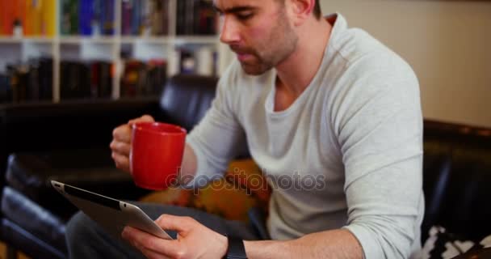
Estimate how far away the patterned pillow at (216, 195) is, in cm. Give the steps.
Opposite edges: (142, 201), (251, 159)
True size ~ 33.8 cm
Size in the image = sqrt((251 - 142)**2 + (201 - 159)**2) = 117 px
Focal length ~ 570 px
Distance from the camera = focal length * true size / size in the image = 570 * 33.8 / 117 = 164.7 cm
